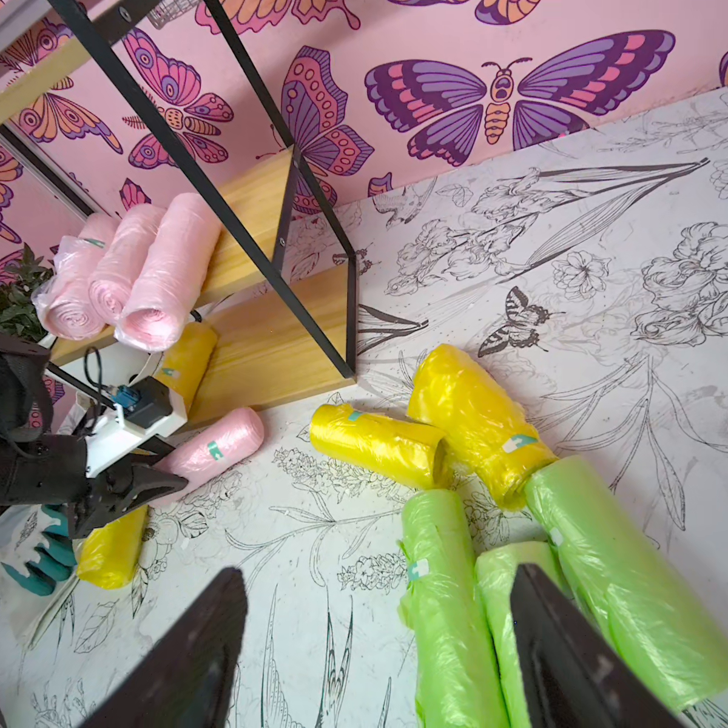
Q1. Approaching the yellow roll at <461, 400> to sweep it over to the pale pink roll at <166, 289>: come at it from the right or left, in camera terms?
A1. right

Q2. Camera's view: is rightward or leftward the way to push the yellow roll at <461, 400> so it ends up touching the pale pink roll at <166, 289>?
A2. leftward

